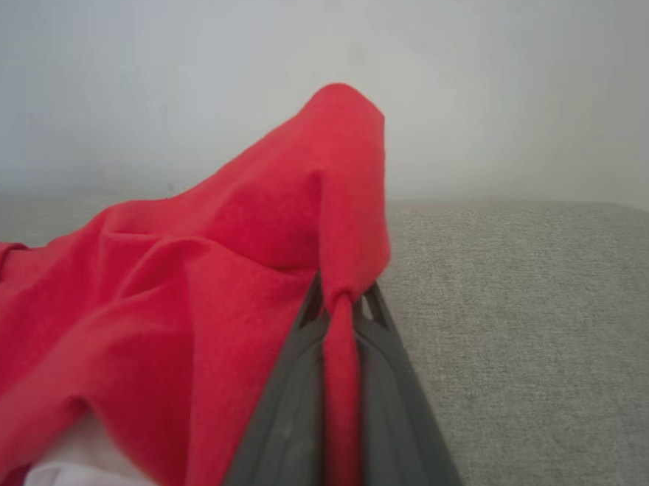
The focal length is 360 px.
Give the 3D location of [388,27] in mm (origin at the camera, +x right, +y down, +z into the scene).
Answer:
(50, -168, 285)

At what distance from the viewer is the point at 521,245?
6.95 inches

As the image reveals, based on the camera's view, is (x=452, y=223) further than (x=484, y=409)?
Yes

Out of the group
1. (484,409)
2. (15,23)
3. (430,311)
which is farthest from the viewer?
(15,23)

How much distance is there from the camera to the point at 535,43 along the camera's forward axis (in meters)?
0.278

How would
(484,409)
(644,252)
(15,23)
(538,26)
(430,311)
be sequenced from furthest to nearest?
1. (15,23)
2. (538,26)
3. (644,252)
4. (430,311)
5. (484,409)

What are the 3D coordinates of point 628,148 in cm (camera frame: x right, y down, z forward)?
(29.3, -9.3, 32.2)

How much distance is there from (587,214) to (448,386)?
0.151 m

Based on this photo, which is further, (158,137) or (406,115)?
(158,137)

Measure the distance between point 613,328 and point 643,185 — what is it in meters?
0.307

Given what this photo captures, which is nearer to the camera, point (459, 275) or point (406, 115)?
point (459, 275)

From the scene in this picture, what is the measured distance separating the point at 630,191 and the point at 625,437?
0.347 m

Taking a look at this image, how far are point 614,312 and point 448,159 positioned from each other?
23.8 centimetres

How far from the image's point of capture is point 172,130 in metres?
0.368

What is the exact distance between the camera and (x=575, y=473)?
0.338 feet

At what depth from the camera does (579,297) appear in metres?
0.152

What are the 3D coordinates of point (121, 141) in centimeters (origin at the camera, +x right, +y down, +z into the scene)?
(-20.4, -10.3, 38.4)

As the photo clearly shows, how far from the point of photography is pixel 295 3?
0.925ft

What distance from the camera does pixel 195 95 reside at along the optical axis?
34.0 cm

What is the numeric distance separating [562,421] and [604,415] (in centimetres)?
1.7

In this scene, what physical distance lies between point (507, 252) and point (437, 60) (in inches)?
7.78

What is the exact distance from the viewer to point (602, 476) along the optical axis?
10.2cm

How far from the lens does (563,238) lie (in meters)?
0.182
